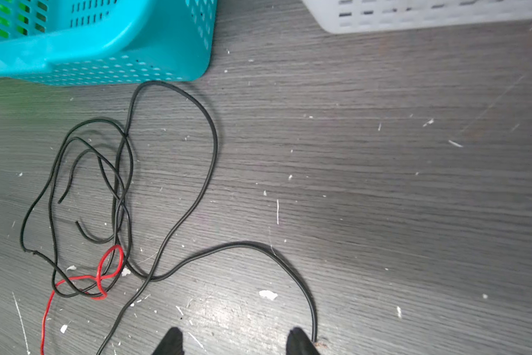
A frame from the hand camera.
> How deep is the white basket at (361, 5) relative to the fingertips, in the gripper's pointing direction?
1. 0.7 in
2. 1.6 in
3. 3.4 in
3
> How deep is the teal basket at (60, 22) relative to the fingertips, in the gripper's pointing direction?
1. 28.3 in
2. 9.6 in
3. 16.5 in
2
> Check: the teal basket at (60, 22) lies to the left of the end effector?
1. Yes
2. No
1
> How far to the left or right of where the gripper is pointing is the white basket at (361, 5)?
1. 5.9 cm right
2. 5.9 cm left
1
